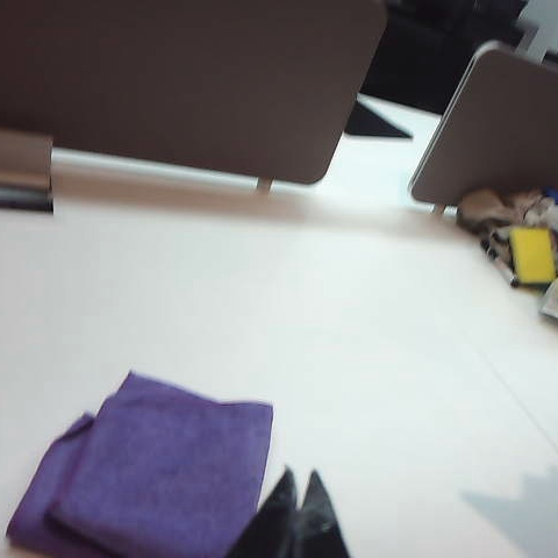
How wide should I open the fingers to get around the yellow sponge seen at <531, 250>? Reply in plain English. It measures about 2.9 in.
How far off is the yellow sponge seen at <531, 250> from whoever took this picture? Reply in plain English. It's about 38.7 in away.
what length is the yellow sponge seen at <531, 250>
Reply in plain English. It's about 4.2 in long.
